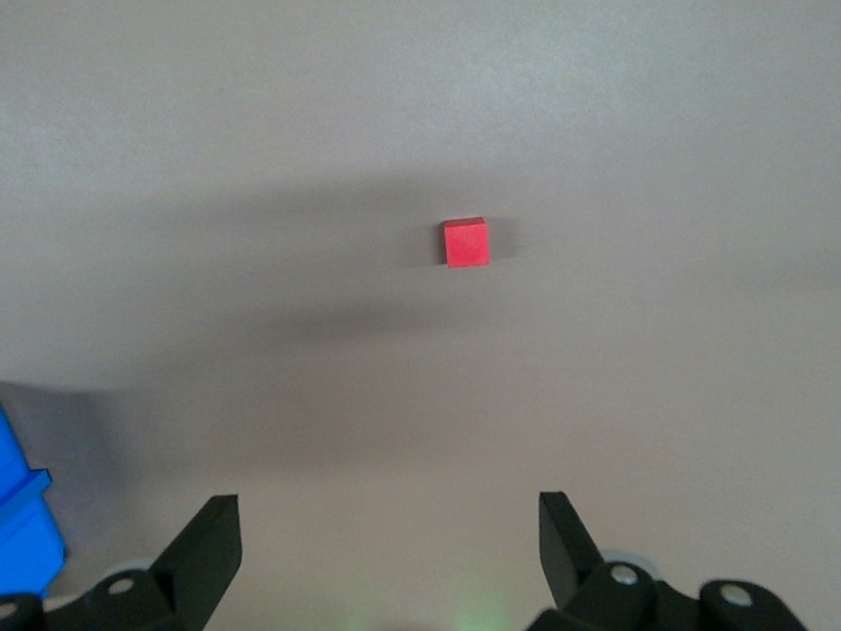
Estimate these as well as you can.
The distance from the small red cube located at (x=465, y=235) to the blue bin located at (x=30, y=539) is 22.2 in.
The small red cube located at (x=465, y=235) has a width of 1.4 in.
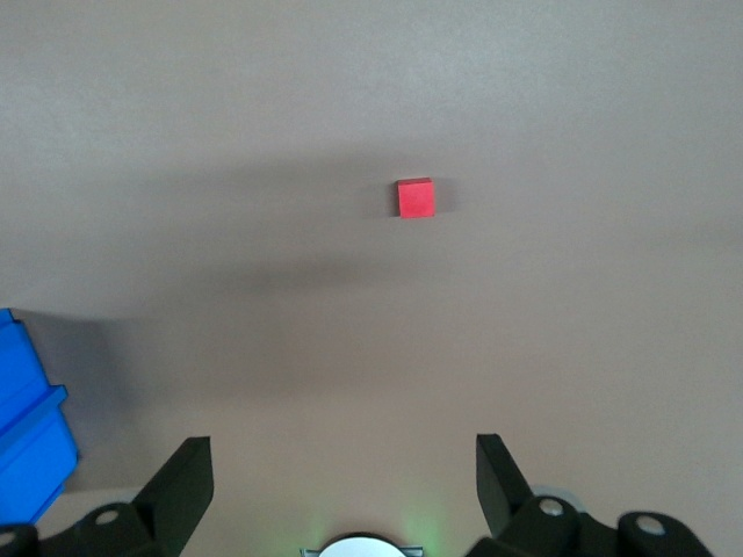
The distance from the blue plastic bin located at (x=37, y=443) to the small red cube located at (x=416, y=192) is 21.9 in.
